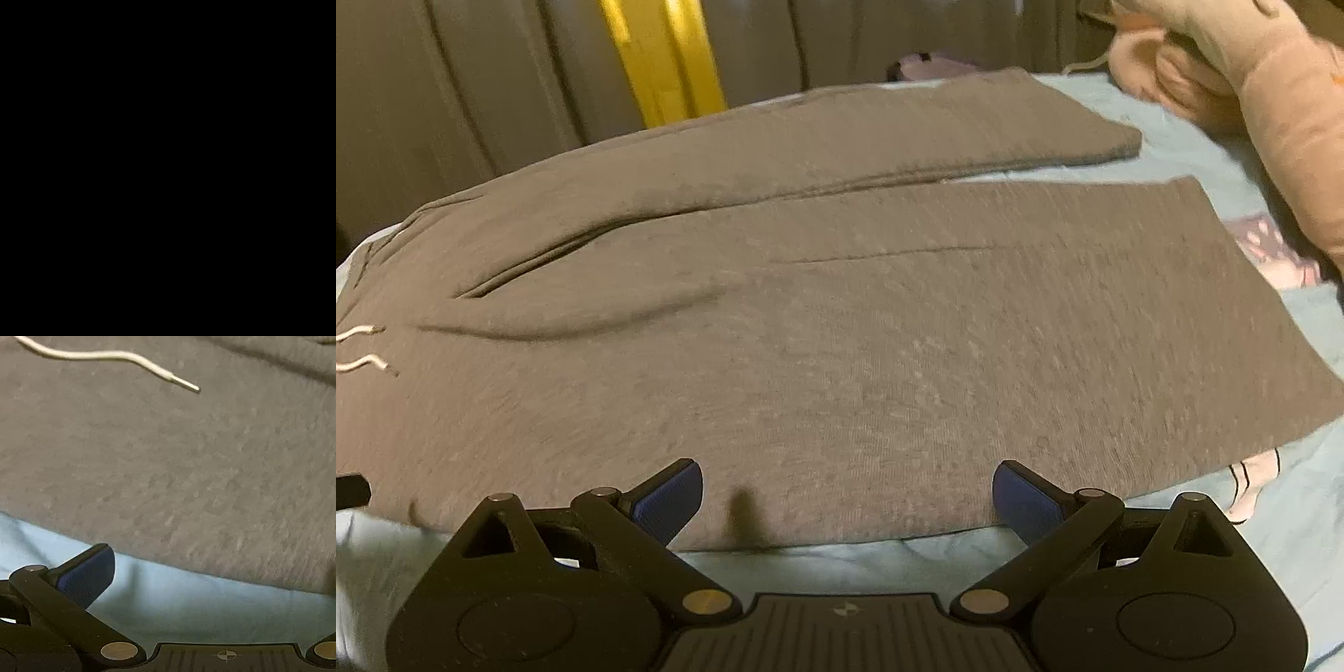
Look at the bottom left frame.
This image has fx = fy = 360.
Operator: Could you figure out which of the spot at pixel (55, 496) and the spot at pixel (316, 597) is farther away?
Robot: The spot at pixel (55, 496) is deeper.
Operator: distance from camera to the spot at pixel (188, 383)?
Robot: The spot at pixel (188, 383) sits about 23.3 cm away.
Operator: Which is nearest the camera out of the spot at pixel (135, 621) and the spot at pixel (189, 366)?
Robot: Should be the spot at pixel (135, 621).
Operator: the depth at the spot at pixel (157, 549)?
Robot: Its depth is about 18.4 cm.
